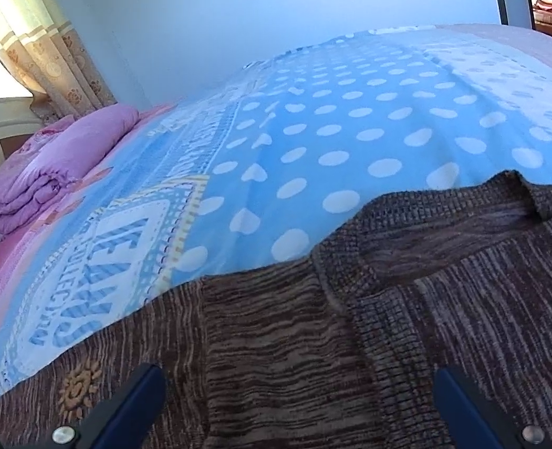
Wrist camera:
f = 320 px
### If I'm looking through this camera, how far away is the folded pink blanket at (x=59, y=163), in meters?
Approx. 0.704 meters.

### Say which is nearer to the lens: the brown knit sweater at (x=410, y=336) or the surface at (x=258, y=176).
The brown knit sweater at (x=410, y=336).

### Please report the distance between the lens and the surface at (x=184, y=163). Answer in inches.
Approx. 17.6 inches.

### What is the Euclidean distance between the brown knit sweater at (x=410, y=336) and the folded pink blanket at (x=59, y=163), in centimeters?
Approx. 88.4 centimeters.

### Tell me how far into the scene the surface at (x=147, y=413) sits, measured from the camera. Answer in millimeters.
Approx. 85 millimeters.

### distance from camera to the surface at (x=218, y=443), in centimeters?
Approx. 12.8 centimeters.

